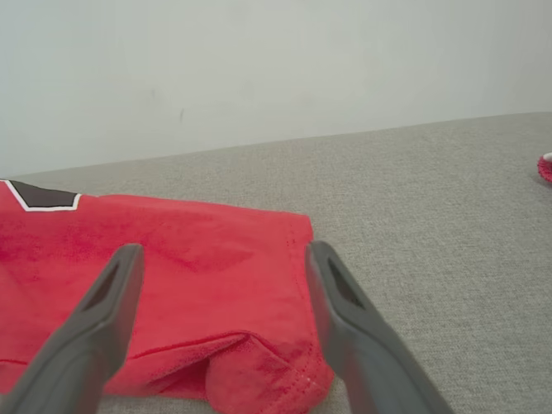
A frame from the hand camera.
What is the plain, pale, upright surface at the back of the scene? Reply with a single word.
Wall
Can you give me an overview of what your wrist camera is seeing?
A piece of red fabric with a dark, white-edged patch lies on a grey textured surface, between and to the left of two grey gripper fingers. Behind the surface is a plain pale wall. A bit of something red and white just shows at the right edge.
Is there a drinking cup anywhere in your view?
No, there is no drinking cup in view.
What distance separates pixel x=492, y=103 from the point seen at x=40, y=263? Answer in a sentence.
Taking depth into account, pixel x=492, y=103 and the point seen at x=40, y=263 are 61.2 cm apart.
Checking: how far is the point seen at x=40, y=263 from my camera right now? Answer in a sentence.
The estimated depth of the point seen at x=40, y=263 from the camera is 22.4 cm.
